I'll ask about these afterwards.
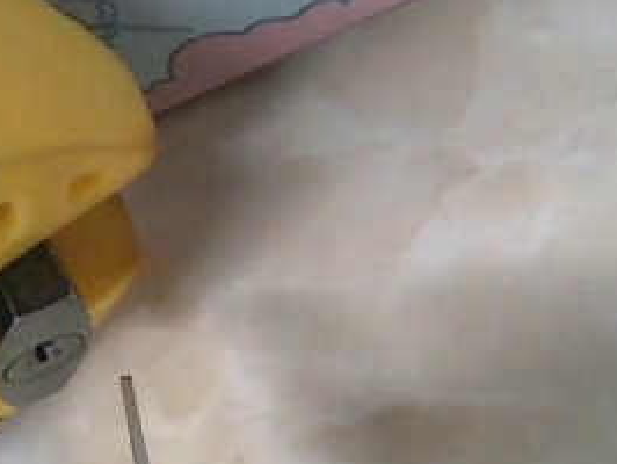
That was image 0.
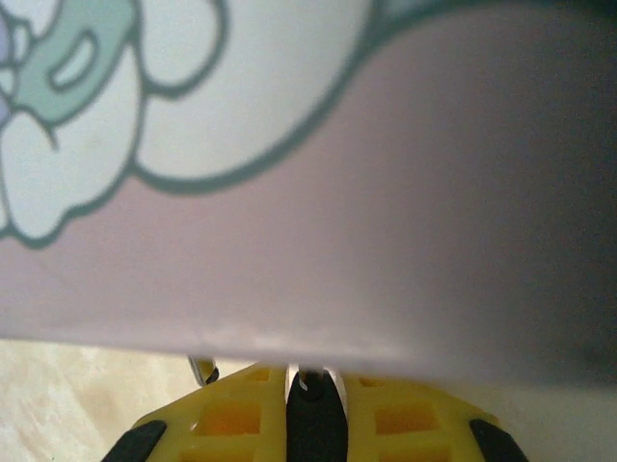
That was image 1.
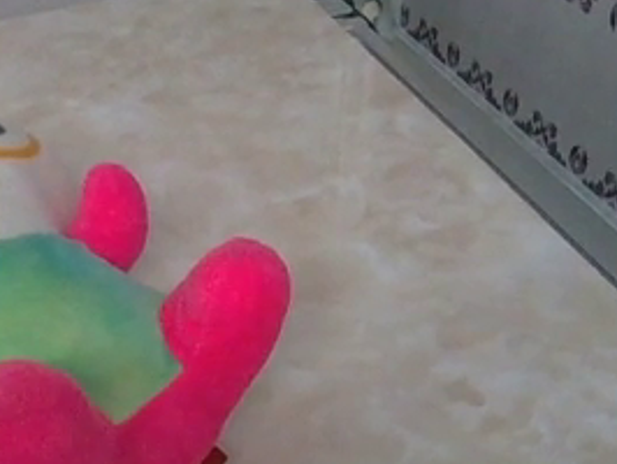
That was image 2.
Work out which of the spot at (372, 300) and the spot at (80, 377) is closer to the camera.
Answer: The spot at (80, 377) is closer to the camera.
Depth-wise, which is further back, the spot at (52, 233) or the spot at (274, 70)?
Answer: The spot at (274, 70), it's more distant.
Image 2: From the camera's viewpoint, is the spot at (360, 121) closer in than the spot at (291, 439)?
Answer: Nope.
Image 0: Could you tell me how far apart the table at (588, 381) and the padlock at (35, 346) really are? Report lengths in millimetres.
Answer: Approximately 64 millimetres.
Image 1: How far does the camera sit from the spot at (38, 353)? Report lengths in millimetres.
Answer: Maybe 171 millimetres.
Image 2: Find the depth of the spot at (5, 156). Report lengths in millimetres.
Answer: Its depth is about 294 millimetres.
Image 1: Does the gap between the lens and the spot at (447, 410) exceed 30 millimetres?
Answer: Yep.
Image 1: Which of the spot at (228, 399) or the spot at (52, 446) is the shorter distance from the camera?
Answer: The spot at (228, 399) is the nearer one.
